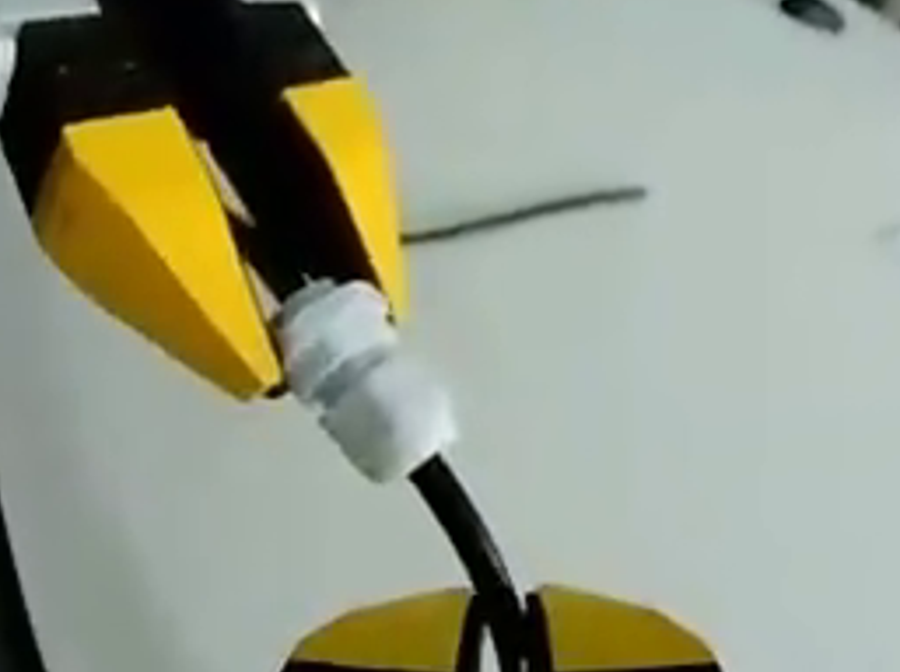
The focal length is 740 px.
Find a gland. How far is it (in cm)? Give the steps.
Pixel: (365, 372)
Edge pixels: (298, 289), (420, 464)
Apparent size = √((420 - 298)² + (464 - 289)²) = 213 px
True size ≈ 3.2 cm
Distance = focal length × true size / apparent size = 740 × 3.2 / 213 = 11.1 cm
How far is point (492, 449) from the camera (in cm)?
30.8
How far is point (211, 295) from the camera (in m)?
0.100
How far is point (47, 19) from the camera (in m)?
0.099
